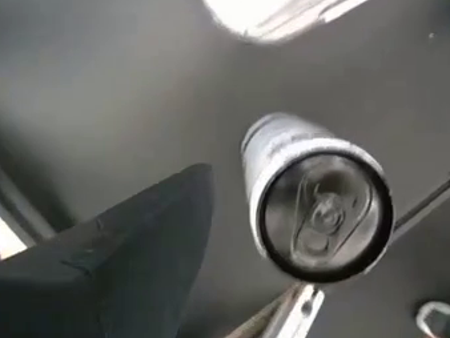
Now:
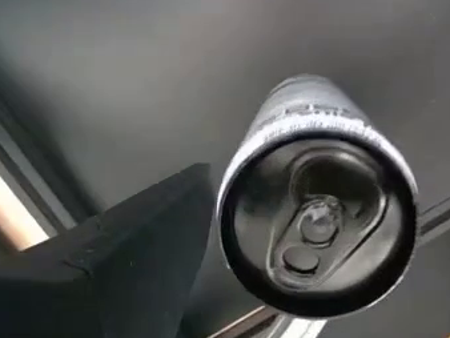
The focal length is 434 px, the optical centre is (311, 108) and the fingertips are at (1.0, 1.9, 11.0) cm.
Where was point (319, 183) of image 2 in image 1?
[324, 187]
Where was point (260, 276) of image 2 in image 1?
[288, 258]
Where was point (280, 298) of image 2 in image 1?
[299, 272]
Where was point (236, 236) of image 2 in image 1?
[270, 230]
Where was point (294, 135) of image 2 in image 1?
[307, 153]
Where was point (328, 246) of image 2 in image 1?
[333, 232]
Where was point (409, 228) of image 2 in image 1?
[387, 219]
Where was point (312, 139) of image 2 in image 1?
[318, 155]
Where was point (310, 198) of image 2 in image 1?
[319, 198]
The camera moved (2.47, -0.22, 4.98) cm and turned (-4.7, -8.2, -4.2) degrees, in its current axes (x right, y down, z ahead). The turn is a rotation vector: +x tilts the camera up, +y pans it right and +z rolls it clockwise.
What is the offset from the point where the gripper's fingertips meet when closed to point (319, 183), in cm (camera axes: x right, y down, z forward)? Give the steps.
In image 1: (324, 187)
Lens distortion: small
Corrected for the turn = (324, 187) rotated by (4.7, 8.2, 4.2) degrees = (382, 154)
Disparity in x = 382 - 319 = 63 px
Pixels from centre = 382 - 311 = 71 px
Depth = (focal length × move right - pixels from centre × move ahead) / disparity = (434 × 2.47 - 71 × 4.98) / 63 = (1071.98 - 353.58) / 63 = 718.4 / 63 = 11.4 cm
Right of the camera = (x - centre x) × depth / focal length = (319 - 311) × 11.4 / 434 = 0.2 cm
Down from the camera = (y - centre y) × depth / focal length = (183 - 108) × 11.4 / 434 = 2.0 cm
Offset = (right, down, depth) - fingertips = (0.2, 2.0, 11.4) - (1.0, 1.9, 11.0) = (-0.8, 0.1, 0.4) cm
Between the fingers? yes
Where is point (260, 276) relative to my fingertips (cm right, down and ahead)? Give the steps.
In image 1: (288, 258)
Lens distortion: small
Corrected for the turn = (288, 258) rotated by (4.7, 8.2, 4.2) degrees = (341, 219)
Disparity in x = 341 - 260 = 81 px
Pixels from centre = 341 - 311 = 30 px
Depth = (focal length × move right - pixels from centre × move ahead) / disparity = (434 × 2.47 - 30 × 4.98) / 81 = (1071.98 - 149.4) / 81 = 922.58 / 81 = 11.4 cm
Right of the camera = (x - centre x) × depth / focal length = (260 - 311) × 11.4 / 434 = -1.3 cm
Down from the camera = (y - centre y) × depth / focal length = (276 - 108) × 11.4 / 434 = 4.4 cm
Offset = (right, down, depth) - fingertips = (-1.3, 4.4, 11.4) - (1.0, 1.9, 11.0) = (-2.3, 2.5, 0.4) cm
Between the fingers? no
